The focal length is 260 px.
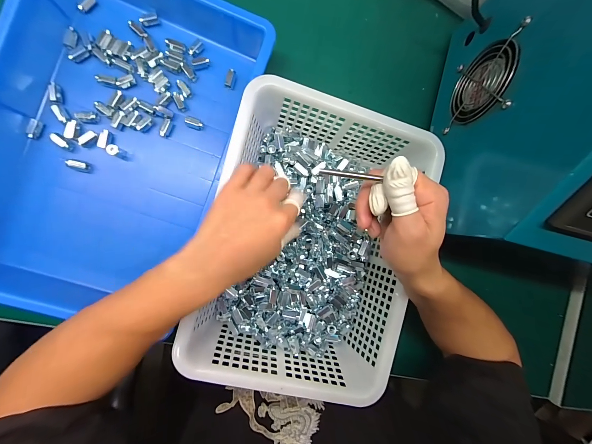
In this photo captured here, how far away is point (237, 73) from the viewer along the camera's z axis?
1.099 ft

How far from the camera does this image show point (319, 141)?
342mm

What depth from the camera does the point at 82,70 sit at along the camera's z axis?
0.309 m

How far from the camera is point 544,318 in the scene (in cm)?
42.8

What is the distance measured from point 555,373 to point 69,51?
0.839m

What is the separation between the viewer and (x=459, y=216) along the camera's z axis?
0.312 metres

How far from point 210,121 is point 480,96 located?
1.046 feet

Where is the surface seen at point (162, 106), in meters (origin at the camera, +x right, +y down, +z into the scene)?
(-0.164, -0.141, 0.321)

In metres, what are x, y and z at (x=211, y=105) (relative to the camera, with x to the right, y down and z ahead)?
(-0.109, -0.151, 0.338)

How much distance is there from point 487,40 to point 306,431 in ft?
1.551

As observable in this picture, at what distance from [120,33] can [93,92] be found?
0.078 m

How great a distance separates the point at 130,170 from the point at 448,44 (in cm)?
46.7

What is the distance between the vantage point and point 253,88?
0.264m

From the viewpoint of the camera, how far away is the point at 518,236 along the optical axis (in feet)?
0.720

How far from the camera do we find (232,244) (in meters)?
0.227

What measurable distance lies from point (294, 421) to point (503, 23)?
48.8 centimetres

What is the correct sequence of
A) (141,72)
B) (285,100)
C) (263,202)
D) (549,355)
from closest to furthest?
(263,202) < (285,100) < (141,72) < (549,355)

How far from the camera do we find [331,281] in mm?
339

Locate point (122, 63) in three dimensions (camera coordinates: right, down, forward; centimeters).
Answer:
(-20.8, -19.1, 31.5)

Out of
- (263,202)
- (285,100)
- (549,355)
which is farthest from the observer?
(549,355)

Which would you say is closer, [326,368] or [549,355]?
[326,368]

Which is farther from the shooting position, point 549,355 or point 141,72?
point 549,355

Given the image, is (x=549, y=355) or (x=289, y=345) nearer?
(x=289, y=345)
